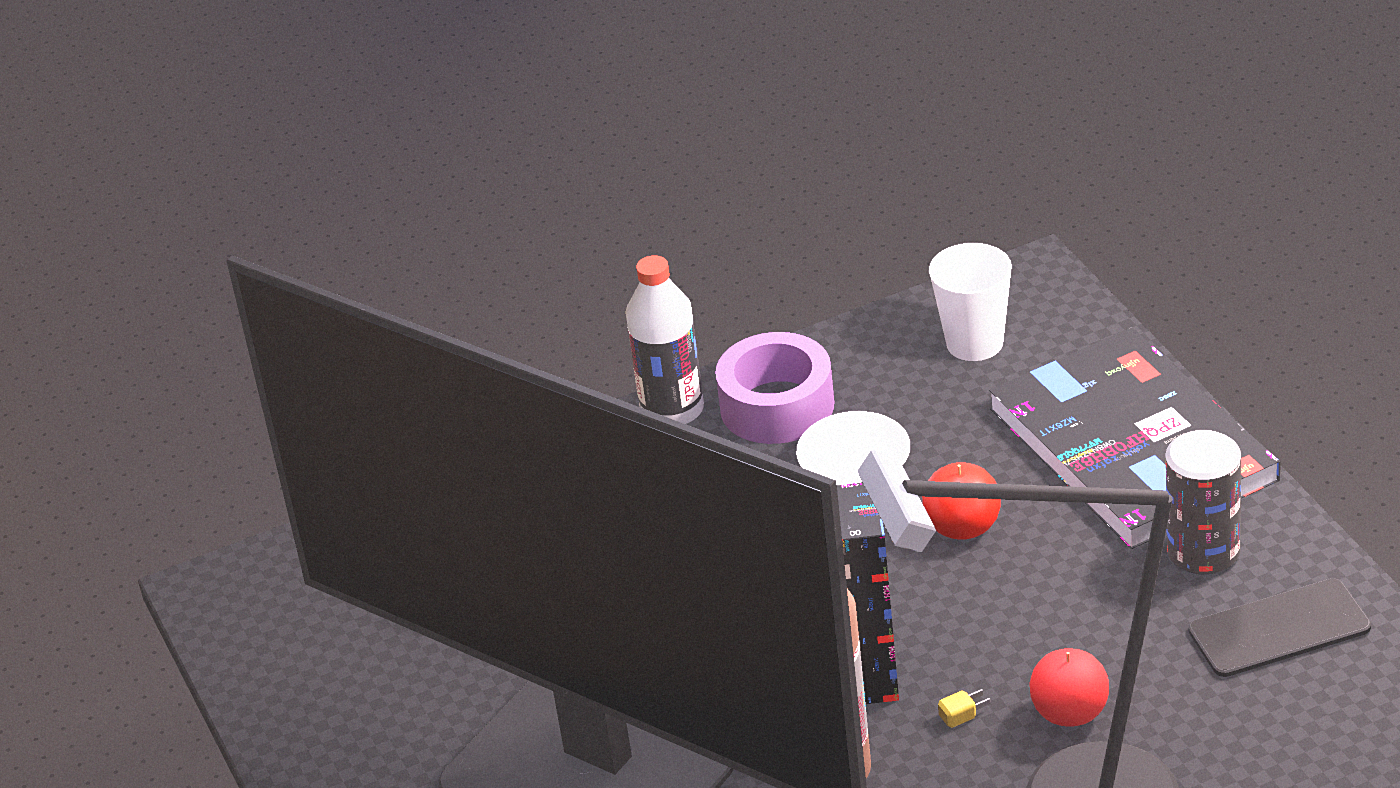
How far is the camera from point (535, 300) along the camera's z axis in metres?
4.628

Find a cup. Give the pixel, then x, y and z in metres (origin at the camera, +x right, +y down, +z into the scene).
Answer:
[972, 298], at (0.262, -0.092, 3.168)

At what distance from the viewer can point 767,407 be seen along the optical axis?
10.296ft

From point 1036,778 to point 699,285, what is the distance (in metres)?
1.924

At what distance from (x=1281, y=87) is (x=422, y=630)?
235.2 centimetres

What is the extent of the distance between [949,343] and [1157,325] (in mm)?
1271

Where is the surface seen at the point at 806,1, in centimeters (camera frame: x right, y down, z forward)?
(16.6, -61.3, 514.3)

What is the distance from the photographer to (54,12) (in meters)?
5.342

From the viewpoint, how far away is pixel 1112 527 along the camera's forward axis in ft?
9.929

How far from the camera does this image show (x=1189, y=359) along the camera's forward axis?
4386mm

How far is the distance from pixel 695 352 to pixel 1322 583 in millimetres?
642

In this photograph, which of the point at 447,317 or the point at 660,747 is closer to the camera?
the point at 660,747

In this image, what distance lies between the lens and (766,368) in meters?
3.227

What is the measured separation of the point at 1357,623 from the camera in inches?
113.78

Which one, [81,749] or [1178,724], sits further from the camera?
[81,749]

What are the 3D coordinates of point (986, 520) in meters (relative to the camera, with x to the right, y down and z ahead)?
(0.261, 0.115, 3.004)

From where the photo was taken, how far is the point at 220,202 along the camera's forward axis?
16.036 ft

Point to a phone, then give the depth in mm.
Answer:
[1279,627], 2896 mm

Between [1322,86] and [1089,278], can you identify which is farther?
[1322,86]
